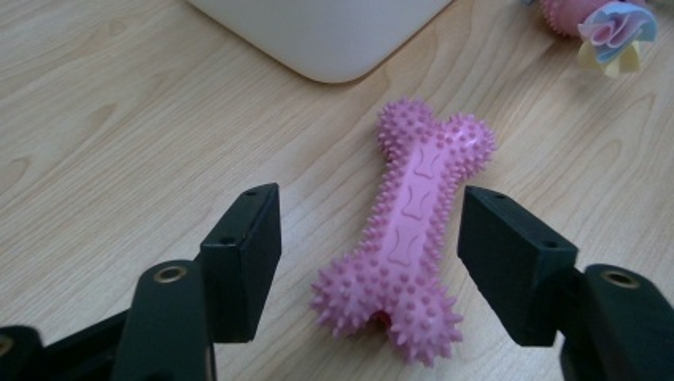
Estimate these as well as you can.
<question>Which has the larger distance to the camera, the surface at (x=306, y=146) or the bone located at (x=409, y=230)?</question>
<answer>The surface at (x=306, y=146).</answer>
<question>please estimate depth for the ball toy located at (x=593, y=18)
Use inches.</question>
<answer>Approx. 7.2 in.</answer>
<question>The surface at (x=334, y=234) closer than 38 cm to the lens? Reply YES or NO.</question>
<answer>YES.</answer>
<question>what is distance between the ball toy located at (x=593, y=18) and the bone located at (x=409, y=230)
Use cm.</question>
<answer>Approx. 15.9 cm.</answer>
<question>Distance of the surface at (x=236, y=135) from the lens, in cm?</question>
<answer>Approx. 19.1 cm.</answer>
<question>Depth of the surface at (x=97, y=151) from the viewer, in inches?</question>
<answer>Approx. 7.2 in.</answer>
